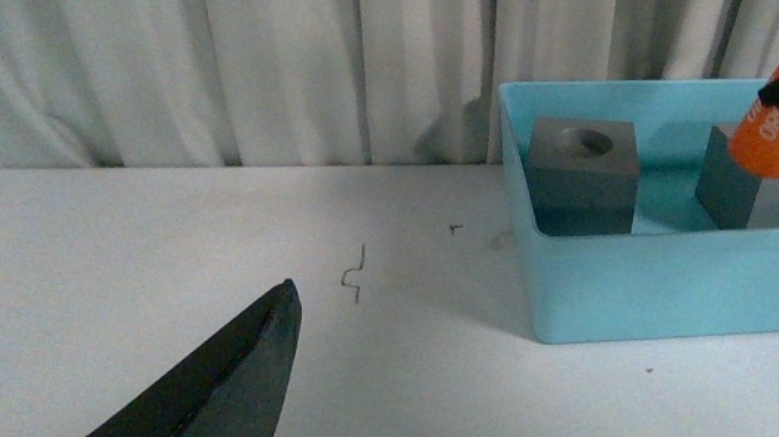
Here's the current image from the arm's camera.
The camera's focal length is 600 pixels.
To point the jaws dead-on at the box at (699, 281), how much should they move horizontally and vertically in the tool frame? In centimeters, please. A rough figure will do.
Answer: Go 14 cm right and 19 cm down.
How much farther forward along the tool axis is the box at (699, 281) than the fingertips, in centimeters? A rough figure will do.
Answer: Roughly 22 cm.
